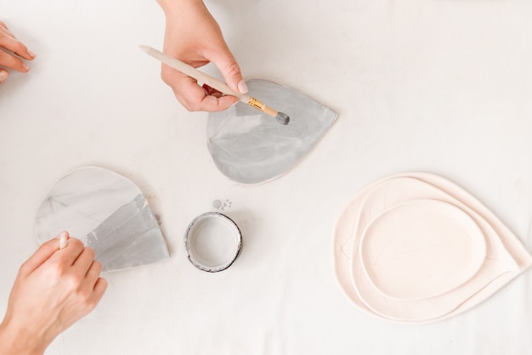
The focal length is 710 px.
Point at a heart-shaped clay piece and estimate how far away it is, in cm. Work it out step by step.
Position in the image: (103, 217)
Opposite edges: (48, 192), (169, 255)
Size in pixels = √((169 − 48)² + (255 − 192)²) = 136 px
Physical size ≈ 16.3 cm
Depth = focal length × physical size ÷ size in pixels = 710 × 16.3 ÷ 136 = 85.1 cm
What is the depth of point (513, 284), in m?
0.842
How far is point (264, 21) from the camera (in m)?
0.873
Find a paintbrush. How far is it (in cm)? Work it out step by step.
Position in the image: (216, 84)
Opposite edges: (141, 45), (289, 120)
Size in pixels = √((289 − 141)² + (120 − 45)²) = 166 px
Physical size ≈ 17.6 cm
Depth = focal length × physical size ÷ size in pixels = 710 × 17.6 ÷ 166 = 75.3 cm
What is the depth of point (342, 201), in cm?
84.9
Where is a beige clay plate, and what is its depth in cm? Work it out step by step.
Position in the image: (421, 250)
Opposite edges: (360, 259), (485, 240)
Size in pixels = √((485 − 360)² + (259 − 240)²) = 126 px
Physical size ≈ 14.8 cm
Depth = focal length × physical size ÷ size in pixels = 710 × 14.8 ÷ 126 = 83.4 cm
